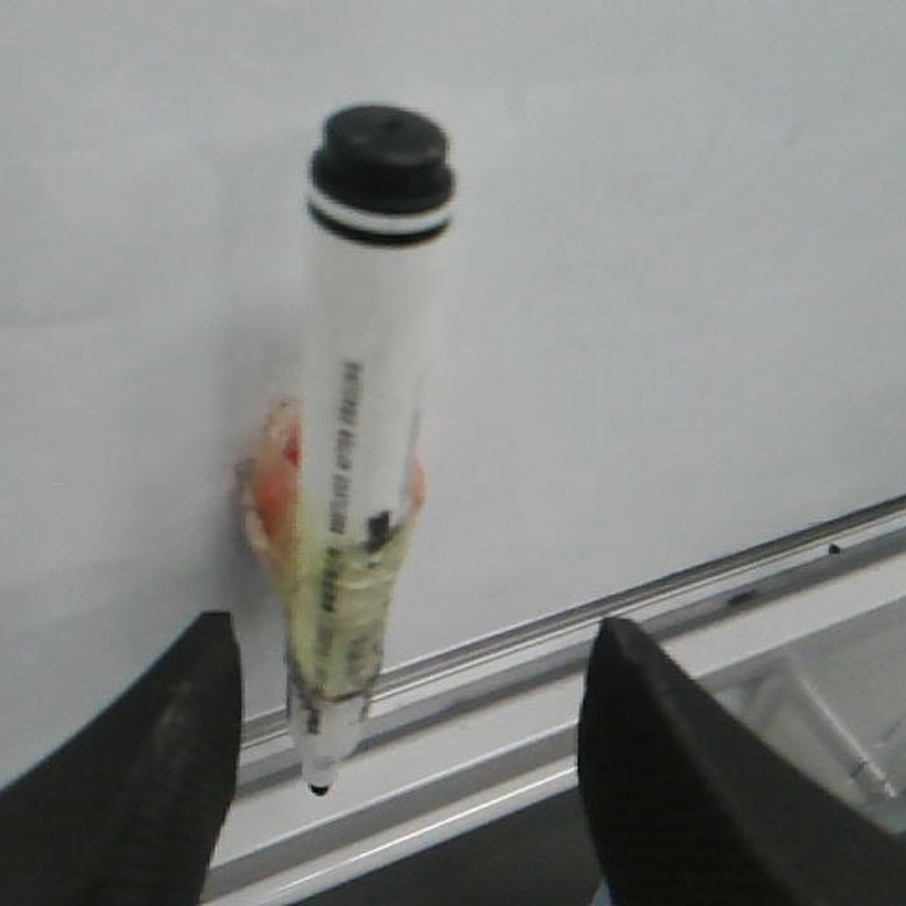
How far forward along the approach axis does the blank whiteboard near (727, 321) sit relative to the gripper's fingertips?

The blank whiteboard near (727, 321) is 7.0 cm ahead.

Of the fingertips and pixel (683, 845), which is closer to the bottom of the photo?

Pixel (683, 845) is nearer the bottom of the photo than the fingertips.

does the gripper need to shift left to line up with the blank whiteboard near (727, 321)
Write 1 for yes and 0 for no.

0

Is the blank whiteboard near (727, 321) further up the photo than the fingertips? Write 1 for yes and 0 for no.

1.

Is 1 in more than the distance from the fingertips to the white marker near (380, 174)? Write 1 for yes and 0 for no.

0

